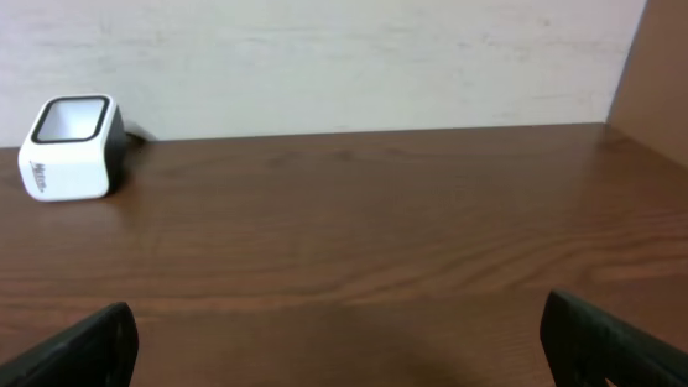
| point (202, 188) observed depth | 18.5 inches |
| lens-to-point (442, 331) distance | 11.9 inches |
| distant one of point (635, 338), point (413, 140) | point (413, 140) |
| point (171, 329) depth from viewpoint | 11.7 inches |
| depth order point (374, 271) vs point (276, 144) - farther | point (276, 144) |
